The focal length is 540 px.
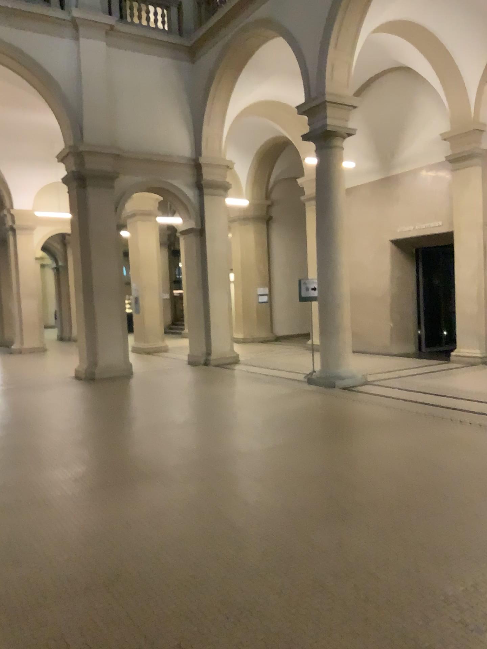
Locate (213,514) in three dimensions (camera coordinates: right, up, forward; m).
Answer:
(-0.21, -1.40, 3.85)

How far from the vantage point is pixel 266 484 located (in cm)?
439

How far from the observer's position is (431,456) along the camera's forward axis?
4.85 metres

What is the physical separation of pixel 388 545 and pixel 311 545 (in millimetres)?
462

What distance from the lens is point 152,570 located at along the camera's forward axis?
123 inches

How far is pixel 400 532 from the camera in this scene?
11.4 feet

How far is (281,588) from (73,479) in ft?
8.07

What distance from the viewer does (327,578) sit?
2.97m

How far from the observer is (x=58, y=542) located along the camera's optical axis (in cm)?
352

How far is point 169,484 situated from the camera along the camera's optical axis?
449cm

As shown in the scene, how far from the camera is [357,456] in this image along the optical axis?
4.94m

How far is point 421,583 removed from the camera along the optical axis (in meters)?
2.88

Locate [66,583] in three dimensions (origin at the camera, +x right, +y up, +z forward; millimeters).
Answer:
(-983, -1481, 3025)

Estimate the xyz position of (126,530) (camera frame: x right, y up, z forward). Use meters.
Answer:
(-0.78, -1.44, 3.67)
